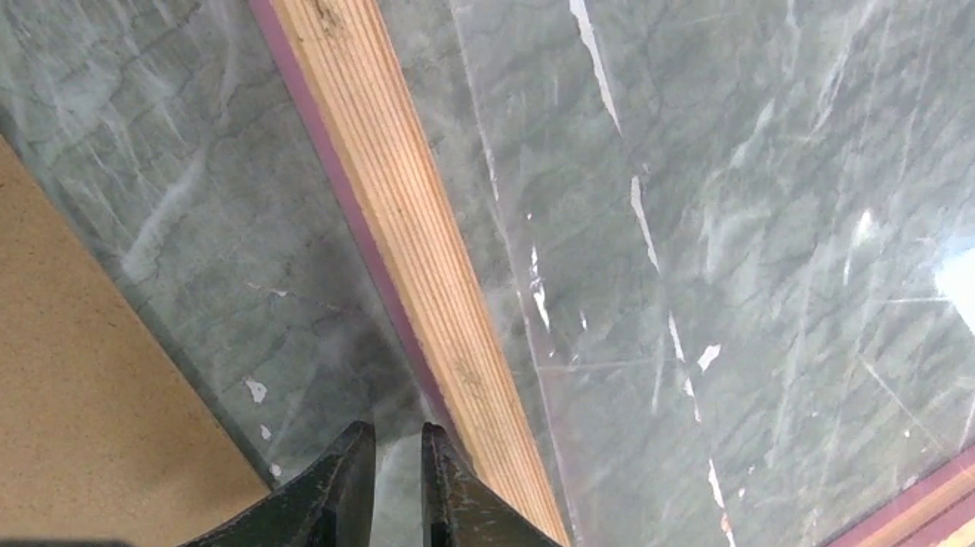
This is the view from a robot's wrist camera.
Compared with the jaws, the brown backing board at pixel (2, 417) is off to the left.
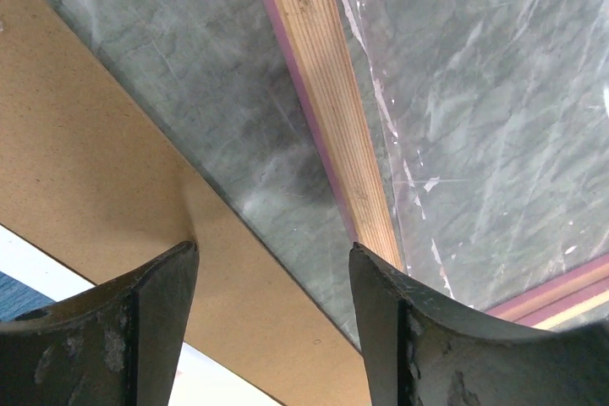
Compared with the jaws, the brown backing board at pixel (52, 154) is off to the left.
